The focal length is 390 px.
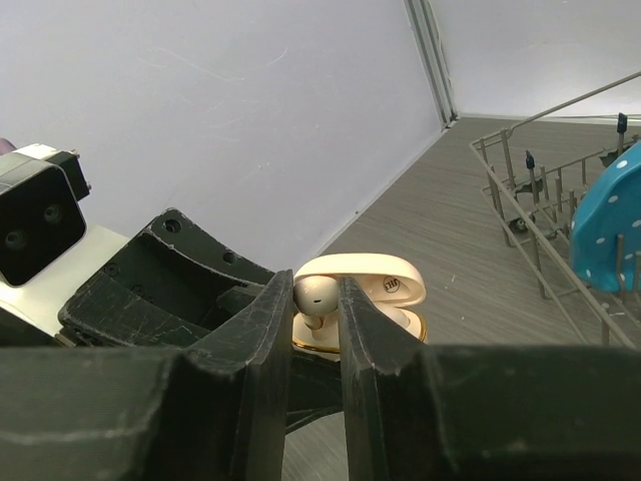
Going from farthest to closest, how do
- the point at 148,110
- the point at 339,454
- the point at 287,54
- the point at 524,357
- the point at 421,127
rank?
the point at 421,127, the point at 287,54, the point at 148,110, the point at 339,454, the point at 524,357

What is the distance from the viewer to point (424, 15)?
2.442 feet

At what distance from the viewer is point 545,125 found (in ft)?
2.210

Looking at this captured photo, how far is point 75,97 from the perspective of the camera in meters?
0.491

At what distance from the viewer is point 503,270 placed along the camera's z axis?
505 mm

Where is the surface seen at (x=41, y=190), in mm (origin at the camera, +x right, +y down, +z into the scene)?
(-114, -20, 157)

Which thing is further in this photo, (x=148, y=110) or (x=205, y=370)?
(x=148, y=110)

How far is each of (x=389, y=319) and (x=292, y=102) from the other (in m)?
0.624

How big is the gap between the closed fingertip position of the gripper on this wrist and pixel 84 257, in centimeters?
11.1

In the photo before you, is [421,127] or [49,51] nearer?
[49,51]

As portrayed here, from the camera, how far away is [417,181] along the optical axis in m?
0.723

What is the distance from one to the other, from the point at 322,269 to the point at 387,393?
0.105 meters

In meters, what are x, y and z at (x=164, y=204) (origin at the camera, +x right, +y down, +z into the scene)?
(-0.240, -0.053, 0.595)

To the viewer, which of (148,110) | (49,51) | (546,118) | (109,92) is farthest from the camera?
(546,118)

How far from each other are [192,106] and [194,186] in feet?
0.393

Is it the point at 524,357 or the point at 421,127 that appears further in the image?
the point at 421,127

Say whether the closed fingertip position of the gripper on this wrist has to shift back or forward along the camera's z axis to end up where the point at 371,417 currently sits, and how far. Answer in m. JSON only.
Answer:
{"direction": "back", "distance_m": 0.095}

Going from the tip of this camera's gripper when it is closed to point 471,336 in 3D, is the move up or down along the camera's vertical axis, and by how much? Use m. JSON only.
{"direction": "down", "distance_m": 0.096}

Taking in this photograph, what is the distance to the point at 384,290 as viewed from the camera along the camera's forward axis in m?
0.153

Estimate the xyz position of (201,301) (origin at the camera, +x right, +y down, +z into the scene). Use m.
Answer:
(-0.059, 0.030, 0.193)

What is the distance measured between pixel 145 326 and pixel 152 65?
49.1cm

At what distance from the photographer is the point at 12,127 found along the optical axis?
465mm

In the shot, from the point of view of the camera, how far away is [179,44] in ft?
1.776

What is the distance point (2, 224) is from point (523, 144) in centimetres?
71.2

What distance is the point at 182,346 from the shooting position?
152 mm

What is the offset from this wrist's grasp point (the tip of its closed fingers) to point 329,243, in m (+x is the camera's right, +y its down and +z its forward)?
(0.016, -0.012, 0.586)

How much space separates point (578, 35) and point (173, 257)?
0.702 metres
